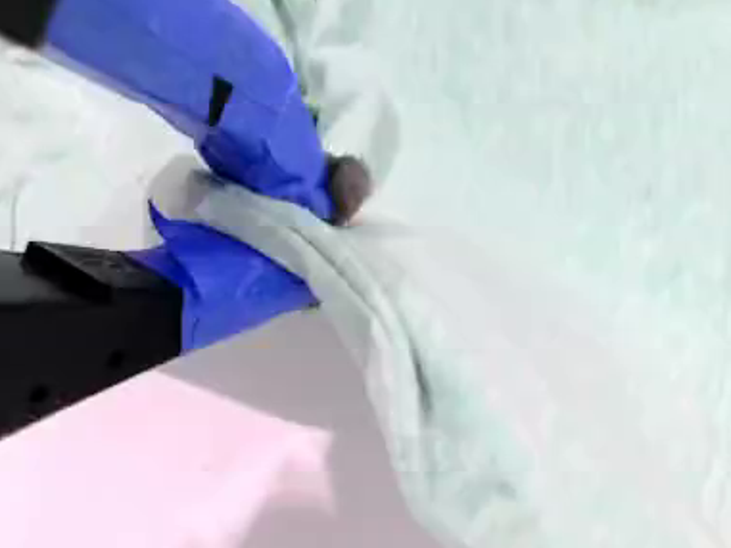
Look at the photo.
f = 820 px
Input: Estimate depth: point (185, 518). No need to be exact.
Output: 21 cm
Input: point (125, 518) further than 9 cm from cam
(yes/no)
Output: yes
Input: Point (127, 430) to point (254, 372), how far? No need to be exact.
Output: 4 cm
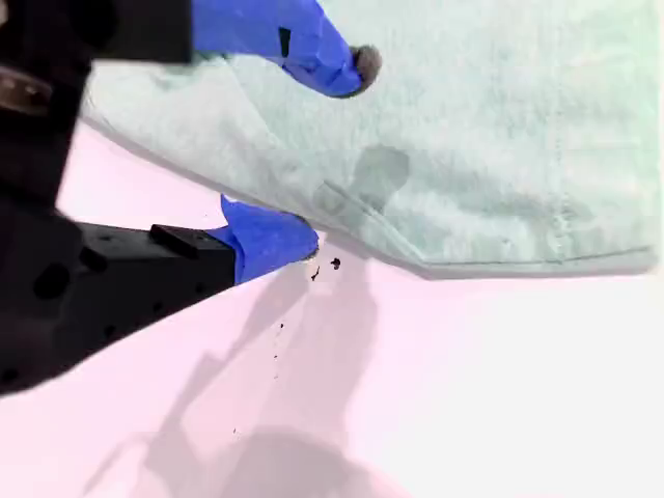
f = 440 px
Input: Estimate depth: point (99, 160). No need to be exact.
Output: 22 cm
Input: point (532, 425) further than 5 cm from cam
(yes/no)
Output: yes
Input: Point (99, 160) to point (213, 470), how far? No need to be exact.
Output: 17 cm
